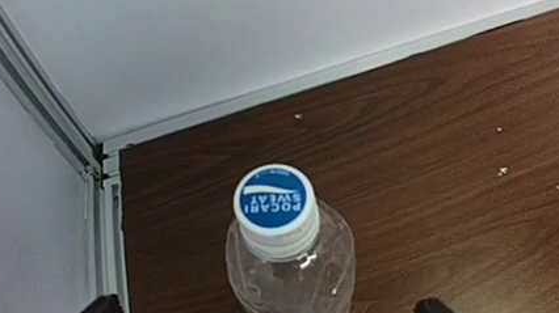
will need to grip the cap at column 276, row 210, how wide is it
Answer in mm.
I'd say 28 mm.
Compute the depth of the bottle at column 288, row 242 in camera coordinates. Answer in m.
It's roughly 0.154 m from the lens.
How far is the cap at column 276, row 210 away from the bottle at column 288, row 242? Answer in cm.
It's about 1.4 cm.
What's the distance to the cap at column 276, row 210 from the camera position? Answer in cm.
Looks like 15.3 cm.
